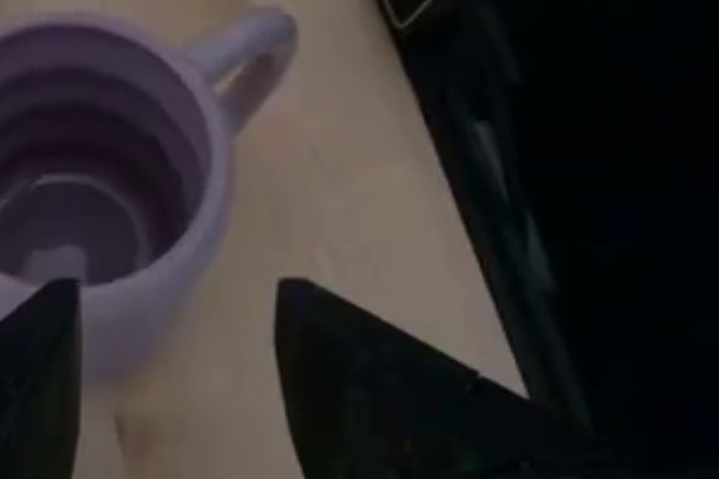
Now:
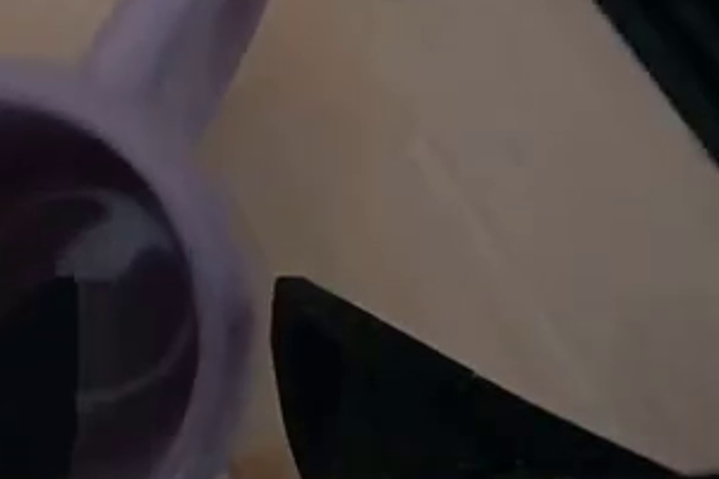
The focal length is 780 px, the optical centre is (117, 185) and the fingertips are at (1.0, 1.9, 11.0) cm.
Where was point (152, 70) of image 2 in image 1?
[220, 70]
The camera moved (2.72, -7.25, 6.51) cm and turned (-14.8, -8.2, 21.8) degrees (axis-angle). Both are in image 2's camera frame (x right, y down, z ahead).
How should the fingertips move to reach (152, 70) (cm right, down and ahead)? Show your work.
Match in image 1: (220, 70)
Lens distortion: small
Without the rotation = (220, 70) rotated by (14.8, 8.2, -21.8) degrees = (251, -208)
Parallax in y = -208 - 70 = -278 px
Pixels from centre = -208 - 185 = -393 px
Depth = (focal length × move down - pixels from centre × move ahead) / parallax = (780 × (-7.25) - (-393) × 6.51) / (-278) = (-5655 - (-2558.43)) / (-278) = -3096.57 / (-278) = 11.1 cm
Right of the camera = (x - centre x) × depth / focal length = (152 - 117) × 11.1 / 780 = 0.5 cm
Down from the camera = (y - centre y) × depth / focal length = (70 - 185) × 11.1 / 780 = -1.6 cm
Offset = (right, down, depth) - fingertips = (0.5, -1.6, 11.1) - (1.0, 1.9, 11.0) = (-0.5, -3.5, 0.1) cm
Between the fingers? no
